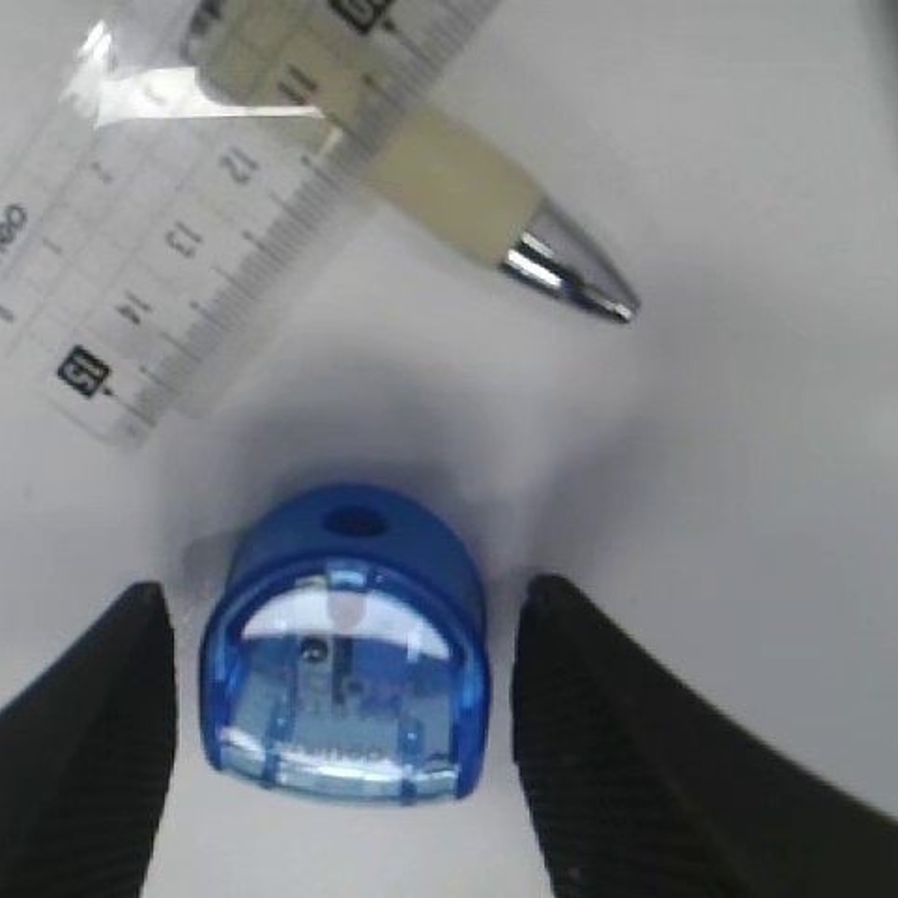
Q: need width of the translucent blue pencil sharpener
A: Roughly 1.3 inches
Q: Report the depth value at the whitish ruler.
A: Roughly 3.9 inches
Q: Compute the norm of the vector from the whitish ruler seen at <152, 214> to the translucent blue pencil sharpener seen at <345, 659>.
A: Roughly 2.2 inches
